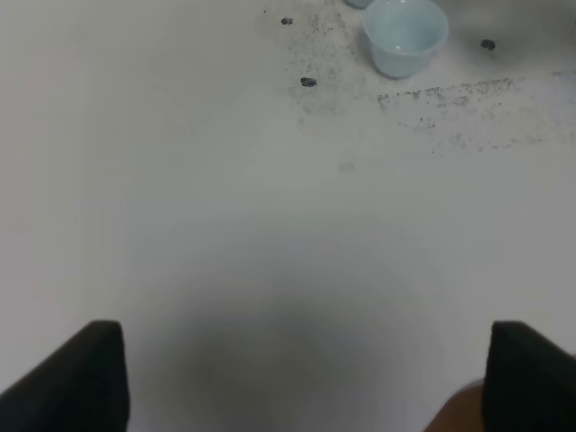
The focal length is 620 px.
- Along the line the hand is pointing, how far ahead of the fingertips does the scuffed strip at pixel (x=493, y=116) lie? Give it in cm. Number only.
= 29.1
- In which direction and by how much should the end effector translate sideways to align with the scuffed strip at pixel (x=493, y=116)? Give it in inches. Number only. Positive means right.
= 5.1
